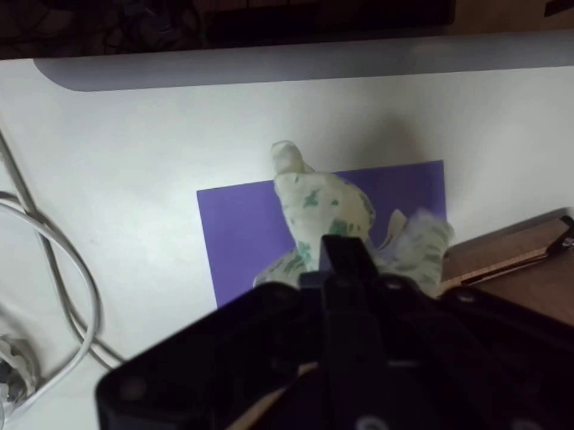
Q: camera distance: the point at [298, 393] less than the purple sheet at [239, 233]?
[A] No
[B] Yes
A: B
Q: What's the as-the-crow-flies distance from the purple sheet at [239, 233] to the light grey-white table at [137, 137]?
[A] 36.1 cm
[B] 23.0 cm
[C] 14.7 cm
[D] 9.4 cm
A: C
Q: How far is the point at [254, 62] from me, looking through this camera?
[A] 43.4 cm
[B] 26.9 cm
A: A
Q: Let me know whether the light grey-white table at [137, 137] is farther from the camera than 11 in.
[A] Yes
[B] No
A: A
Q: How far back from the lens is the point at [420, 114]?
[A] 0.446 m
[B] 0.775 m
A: A
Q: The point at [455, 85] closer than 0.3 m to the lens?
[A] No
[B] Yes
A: A
